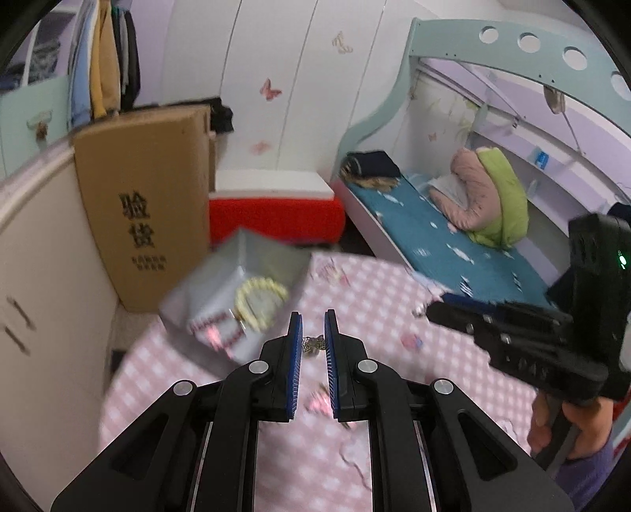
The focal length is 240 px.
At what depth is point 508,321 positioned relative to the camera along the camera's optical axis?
0.141 metres

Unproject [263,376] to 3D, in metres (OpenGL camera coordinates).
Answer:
(-0.016, -0.038, -0.074)

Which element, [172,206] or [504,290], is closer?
[172,206]

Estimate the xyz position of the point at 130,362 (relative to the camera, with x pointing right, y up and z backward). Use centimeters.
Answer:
(-18.5, -10.3, -18.3)

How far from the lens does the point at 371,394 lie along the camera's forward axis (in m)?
0.068

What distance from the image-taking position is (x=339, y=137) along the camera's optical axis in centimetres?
138.6

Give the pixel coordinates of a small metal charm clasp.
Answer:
(312, 344)

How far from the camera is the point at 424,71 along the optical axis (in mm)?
1115

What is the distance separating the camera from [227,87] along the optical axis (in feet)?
3.253

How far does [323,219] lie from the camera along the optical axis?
1343mm

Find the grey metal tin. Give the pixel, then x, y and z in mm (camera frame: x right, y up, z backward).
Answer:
(221, 299), at (-106, -44, -272)

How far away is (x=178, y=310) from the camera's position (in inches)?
7.95

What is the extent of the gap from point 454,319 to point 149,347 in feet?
0.916

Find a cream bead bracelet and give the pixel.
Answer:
(260, 301)

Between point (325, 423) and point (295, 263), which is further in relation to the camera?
point (295, 263)

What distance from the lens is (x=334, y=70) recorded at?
1.070 meters

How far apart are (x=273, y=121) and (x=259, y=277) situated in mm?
1230

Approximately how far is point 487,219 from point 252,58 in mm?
1574

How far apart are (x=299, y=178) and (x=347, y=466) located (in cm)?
139.1

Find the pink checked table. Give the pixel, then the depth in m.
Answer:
(394, 299), 0.330 m

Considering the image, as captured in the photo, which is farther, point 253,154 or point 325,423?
point 253,154
